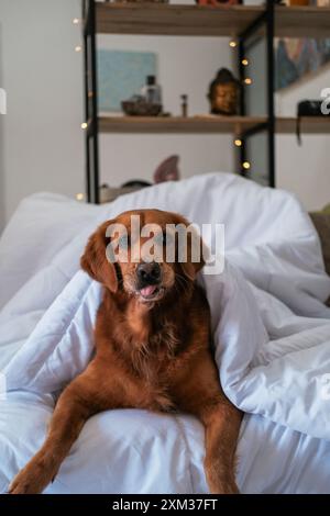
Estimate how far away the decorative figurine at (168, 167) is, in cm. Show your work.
Edges: (171, 155), (171, 181)
Physical size ≈ 13.0 cm
Size in pixels = 181 − 155 = 26 px
Focal length ≈ 630 px
Depth = focal length × physical size / size in pixels = 630 × 13.0 / 26 = 315.0 cm
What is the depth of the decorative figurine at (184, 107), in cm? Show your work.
Edges: (184, 94), (184, 117)
Physical size ≈ 12.0 cm
Size in pixels = 117 − 94 = 23 px
Depth = focal length × physical size / size in pixels = 630 × 12.0 / 23 = 328.7 cm
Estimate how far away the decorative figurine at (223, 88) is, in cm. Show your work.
Edges: (224, 67), (222, 115)
Physical size ≈ 23.3 cm
Size in pixels = √((224 − 222)² + (115 − 67)²) = 48 px
Depth = focal length × physical size / size in pixels = 630 × 23.3 / 48 = 305.8 cm
